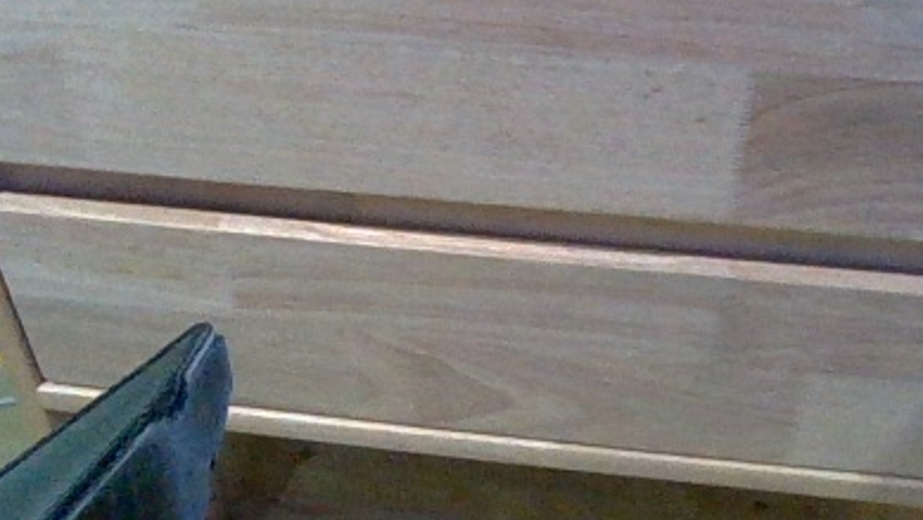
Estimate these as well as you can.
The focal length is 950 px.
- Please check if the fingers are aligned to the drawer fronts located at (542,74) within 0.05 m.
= No.
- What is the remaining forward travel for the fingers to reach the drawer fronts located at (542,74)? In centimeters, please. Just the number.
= 29.4
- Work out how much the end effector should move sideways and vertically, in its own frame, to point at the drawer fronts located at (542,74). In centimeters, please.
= 0.3 right, 9.9 down
